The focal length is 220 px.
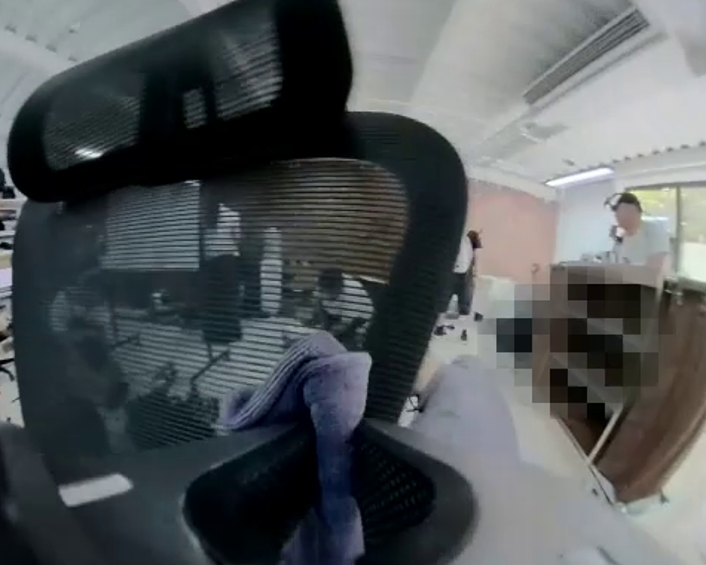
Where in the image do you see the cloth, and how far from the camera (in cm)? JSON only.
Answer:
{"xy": [320, 437], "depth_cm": 8.3}

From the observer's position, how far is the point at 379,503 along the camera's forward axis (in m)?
0.065

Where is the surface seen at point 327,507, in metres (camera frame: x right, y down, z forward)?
(-0.011, 0.107, 0.076)

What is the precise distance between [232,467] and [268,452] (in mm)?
15

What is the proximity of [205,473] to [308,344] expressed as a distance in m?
0.060

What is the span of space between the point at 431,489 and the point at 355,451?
0.147 feet

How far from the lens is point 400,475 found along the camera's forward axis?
6.0 centimetres

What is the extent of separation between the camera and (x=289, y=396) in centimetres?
8.7

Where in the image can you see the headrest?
[186,95]

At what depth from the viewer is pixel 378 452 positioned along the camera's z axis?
72 millimetres

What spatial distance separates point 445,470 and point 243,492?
0.065 meters

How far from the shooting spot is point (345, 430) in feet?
0.277

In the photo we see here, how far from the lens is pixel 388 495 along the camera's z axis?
6.2 centimetres

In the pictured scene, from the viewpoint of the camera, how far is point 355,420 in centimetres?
8.8

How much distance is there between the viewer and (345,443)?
0.277 ft

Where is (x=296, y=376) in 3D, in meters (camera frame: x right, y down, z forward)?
(-0.024, 0.040, 0.087)
